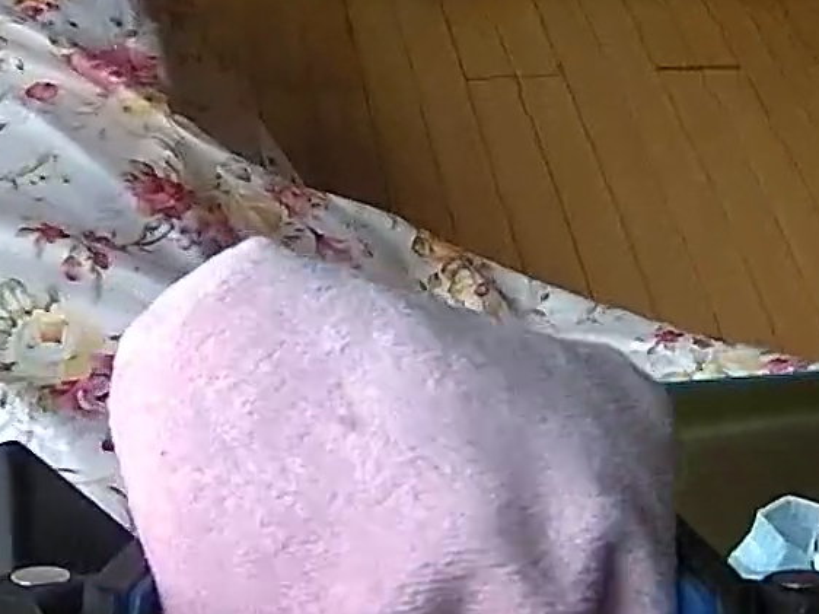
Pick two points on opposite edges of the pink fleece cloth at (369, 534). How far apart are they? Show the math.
True size ≈ 5.7 cm
Edges: (137, 534), (675, 534)
Apparent size = 675 - 137 = 538 px
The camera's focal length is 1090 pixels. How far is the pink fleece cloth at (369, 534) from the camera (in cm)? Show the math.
Depth = focal length × true size / apparent size = 1090 × 5.7 / 538 = 11.5 cm
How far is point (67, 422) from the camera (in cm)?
28.9
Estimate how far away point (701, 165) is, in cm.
90.9
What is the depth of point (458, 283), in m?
0.430
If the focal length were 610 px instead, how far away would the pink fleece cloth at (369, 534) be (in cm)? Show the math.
Depth = focal length × true size / apparent size = 610 × 5.7 / 538 = 6.5 cm
